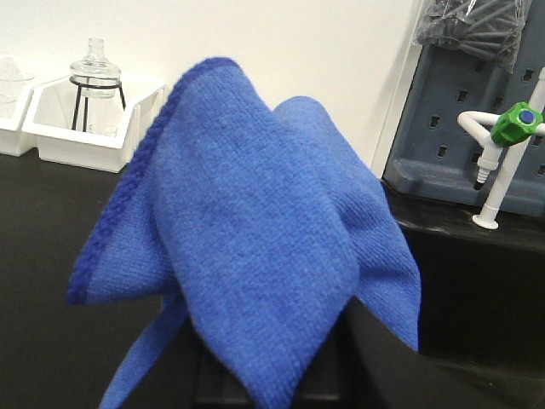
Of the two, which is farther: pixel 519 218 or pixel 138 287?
pixel 519 218

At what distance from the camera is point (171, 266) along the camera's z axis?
4.23 inches

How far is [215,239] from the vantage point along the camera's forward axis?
0.09 metres

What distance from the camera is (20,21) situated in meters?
0.78

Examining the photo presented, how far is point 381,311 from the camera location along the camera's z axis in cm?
11.7

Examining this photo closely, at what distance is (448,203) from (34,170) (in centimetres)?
71.4

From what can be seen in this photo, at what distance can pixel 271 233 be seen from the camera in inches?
3.52

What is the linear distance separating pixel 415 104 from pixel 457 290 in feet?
1.13

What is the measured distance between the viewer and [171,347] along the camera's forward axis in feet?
0.27

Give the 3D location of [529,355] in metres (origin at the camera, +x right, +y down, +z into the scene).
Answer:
(0.470, 0.302, 0.771)

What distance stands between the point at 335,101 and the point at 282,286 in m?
0.78

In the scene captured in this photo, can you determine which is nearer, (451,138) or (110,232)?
(110,232)

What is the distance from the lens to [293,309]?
8.2 cm

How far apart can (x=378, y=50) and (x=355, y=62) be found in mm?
45

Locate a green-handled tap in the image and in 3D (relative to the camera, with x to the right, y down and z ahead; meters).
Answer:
[511, 128], at (0.281, -0.072, 0.497)

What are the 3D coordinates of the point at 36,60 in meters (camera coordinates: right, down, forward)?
(-0.448, -0.248, 0.811)

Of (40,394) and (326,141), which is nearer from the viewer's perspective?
(326,141)

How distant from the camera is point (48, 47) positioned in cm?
80.1

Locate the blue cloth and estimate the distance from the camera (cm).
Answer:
(256,247), 8.8 cm
